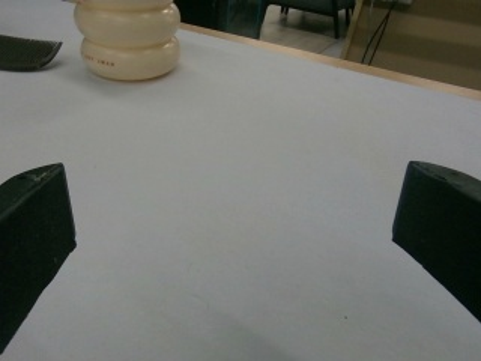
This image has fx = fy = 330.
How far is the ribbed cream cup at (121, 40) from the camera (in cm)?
32.3
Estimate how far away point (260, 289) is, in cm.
15.3
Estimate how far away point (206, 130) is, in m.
0.263
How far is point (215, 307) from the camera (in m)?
0.144
